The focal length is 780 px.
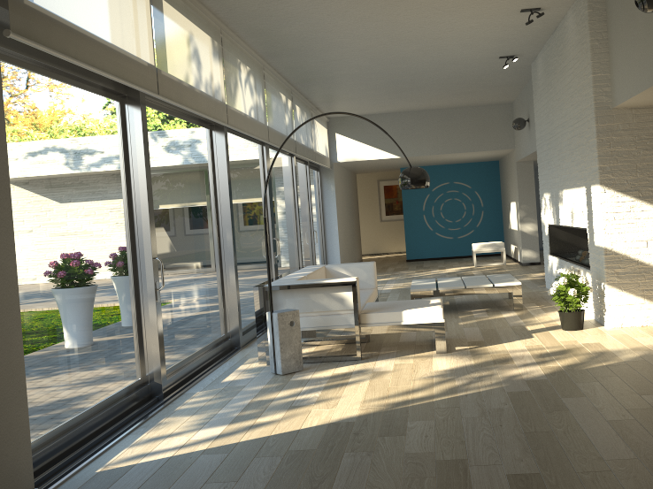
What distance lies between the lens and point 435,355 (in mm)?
6298

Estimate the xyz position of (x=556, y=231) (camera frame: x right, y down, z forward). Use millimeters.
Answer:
(2984, -172, 10041)

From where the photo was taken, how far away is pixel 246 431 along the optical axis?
4.47 metres

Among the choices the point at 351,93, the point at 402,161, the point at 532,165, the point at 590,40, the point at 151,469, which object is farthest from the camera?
the point at 402,161

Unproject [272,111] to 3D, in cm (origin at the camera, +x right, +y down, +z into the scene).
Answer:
(-65, -162, 957)

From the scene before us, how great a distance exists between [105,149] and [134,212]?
0.53 meters

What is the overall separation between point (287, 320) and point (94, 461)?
2.13 m

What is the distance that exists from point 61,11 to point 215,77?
2955mm

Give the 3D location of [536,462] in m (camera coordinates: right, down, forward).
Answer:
(0.95, 0.98, 3.51)

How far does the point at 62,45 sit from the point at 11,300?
1.39 m

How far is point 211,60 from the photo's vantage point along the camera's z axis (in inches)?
273

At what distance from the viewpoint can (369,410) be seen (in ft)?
15.4

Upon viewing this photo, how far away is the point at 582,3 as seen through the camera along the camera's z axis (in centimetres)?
696

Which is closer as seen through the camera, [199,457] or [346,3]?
[199,457]

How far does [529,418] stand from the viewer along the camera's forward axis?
422 cm

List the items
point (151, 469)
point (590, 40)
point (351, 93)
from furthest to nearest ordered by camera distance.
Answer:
1. point (351, 93)
2. point (590, 40)
3. point (151, 469)

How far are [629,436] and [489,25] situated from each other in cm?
538

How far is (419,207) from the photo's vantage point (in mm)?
18116

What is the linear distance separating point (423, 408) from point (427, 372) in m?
1.01

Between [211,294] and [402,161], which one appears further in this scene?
[402,161]

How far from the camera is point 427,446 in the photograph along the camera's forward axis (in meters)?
3.88

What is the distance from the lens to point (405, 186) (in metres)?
6.85

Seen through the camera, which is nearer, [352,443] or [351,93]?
[352,443]
